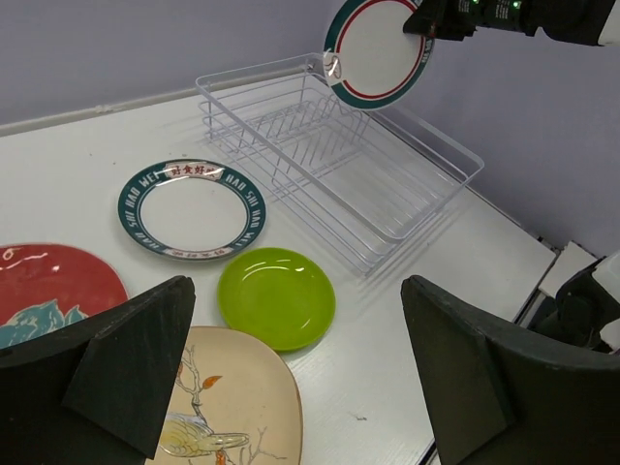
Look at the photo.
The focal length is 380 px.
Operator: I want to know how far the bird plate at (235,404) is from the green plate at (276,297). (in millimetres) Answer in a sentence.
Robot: Between the bird plate at (235,404) and the green plate at (276,297), the distance is 141 mm.
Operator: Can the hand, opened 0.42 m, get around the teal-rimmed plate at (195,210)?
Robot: Yes
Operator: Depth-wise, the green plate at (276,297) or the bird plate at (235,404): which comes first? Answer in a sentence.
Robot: Of the green plate at (276,297) and the bird plate at (235,404), the camera is closer to the bird plate.
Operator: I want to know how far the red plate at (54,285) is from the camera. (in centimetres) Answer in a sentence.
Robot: The z-distance from the camera to the red plate at (54,285) is 41.8 cm.
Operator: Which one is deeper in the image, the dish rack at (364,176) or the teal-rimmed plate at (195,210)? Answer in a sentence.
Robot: Of the teal-rimmed plate at (195,210) and the dish rack at (364,176), the one with the larger depth is the dish rack.
